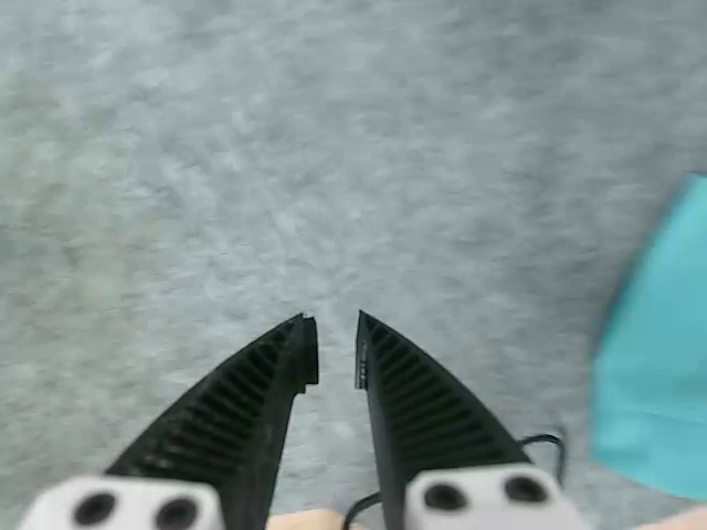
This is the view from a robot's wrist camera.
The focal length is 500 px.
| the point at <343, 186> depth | 23.0 cm |
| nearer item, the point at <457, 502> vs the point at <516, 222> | The point at <457, 502> |
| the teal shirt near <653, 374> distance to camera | 23.8 cm |
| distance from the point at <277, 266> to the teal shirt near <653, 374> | 18.5 cm |
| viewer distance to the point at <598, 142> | 21.8 cm |
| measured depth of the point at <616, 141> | 21.8 cm |
